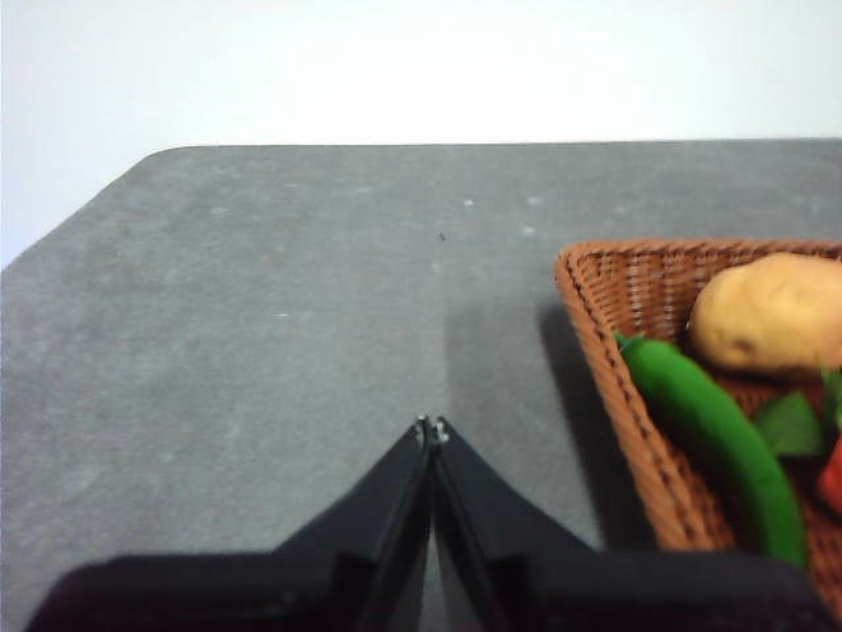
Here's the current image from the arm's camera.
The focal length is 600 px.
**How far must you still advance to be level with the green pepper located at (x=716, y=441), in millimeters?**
About 105 millimeters

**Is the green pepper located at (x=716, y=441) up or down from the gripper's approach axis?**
Down

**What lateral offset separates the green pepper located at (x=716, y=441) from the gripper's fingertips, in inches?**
Right 5 inches

